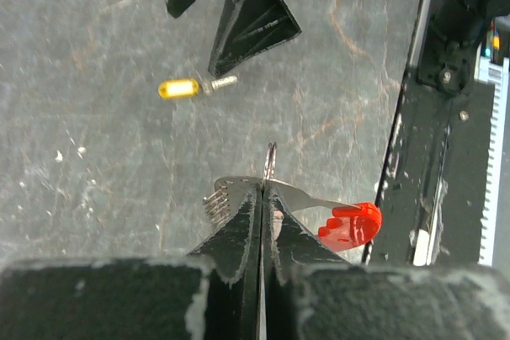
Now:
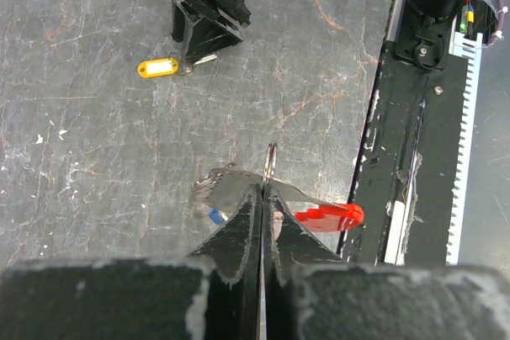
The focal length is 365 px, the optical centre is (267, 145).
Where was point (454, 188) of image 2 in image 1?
[483, 219]
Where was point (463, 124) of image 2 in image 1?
[491, 151]
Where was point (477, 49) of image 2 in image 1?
[504, 74]
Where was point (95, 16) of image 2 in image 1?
[120, 38]
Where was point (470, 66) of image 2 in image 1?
[497, 91]
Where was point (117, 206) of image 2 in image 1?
[131, 226]
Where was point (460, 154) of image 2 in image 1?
[489, 182]
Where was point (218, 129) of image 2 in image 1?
[236, 150]
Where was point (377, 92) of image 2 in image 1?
[399, 116]
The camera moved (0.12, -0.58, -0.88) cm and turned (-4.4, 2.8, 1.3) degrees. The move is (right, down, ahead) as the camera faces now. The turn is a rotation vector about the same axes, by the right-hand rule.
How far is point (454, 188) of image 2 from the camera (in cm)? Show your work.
In image 1: (483, 219)
Lens distortion: small
With the camera's turn undone = (483, 219) rotated by (4.4, -2.8, -1.3) degrees = (458, 184)
Disparity in x = 458 − 454 = 4 px, too small to triangulate
Estimated depth ≈ 42.0 cm
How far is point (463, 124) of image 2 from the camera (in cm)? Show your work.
In image 1: (491, 151)
Lens distortion: small
With the camera's turn undone = (491, 151) rotated by (4.4, -2.8, -1.3) degrees = (467, 118)
Disparity in y = 118 − 124 = -6 px, too small to triangulate
Estimated depth ≈ 44.9 cm
